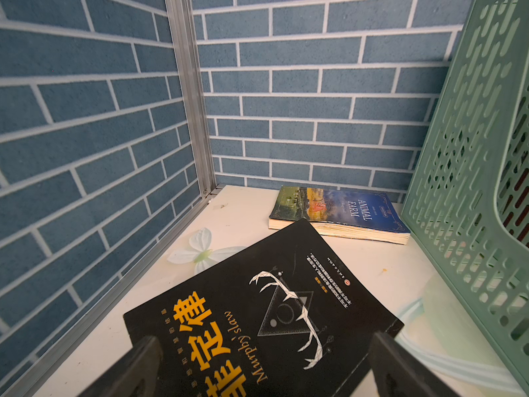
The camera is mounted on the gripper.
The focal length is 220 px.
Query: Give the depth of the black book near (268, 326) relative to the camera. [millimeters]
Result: about 195 millimeters
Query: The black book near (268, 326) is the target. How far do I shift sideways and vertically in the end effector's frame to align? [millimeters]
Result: right: 3 millimeters and down: 83 millimeters
